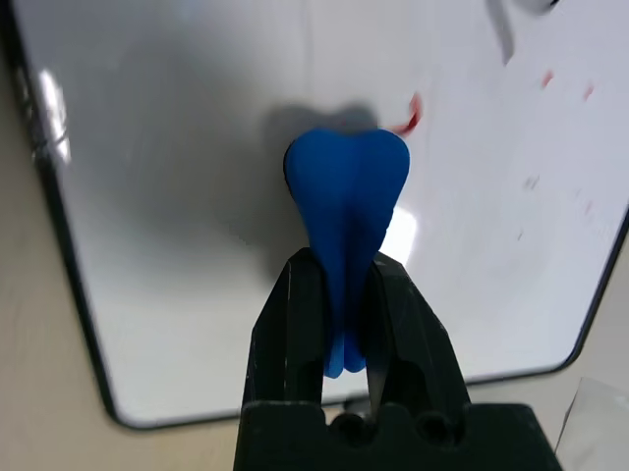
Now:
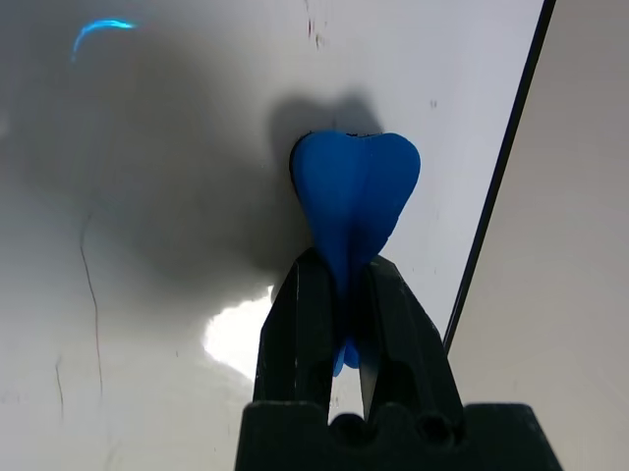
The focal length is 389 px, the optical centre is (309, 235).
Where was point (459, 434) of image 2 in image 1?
on the gripper
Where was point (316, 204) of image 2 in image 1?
moved
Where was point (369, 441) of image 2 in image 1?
on the gripper
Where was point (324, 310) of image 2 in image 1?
on the gripper
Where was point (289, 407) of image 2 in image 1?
on the gripper
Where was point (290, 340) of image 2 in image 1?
on the gripper
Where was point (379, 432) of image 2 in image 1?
on the gripper
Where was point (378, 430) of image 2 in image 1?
on the gripper
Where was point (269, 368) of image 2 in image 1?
on the gripper
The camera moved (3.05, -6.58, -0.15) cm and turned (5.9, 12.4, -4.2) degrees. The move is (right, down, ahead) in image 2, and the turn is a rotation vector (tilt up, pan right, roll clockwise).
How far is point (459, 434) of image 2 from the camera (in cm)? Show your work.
Same point in image 1: it moves with the camera, so can't triangulate
Depth by eye ≈ 6.2 cm
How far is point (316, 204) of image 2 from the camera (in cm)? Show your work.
Same point in image 1: it moved, so can't triangulate
Depth by eye ≈ 10.6 cm
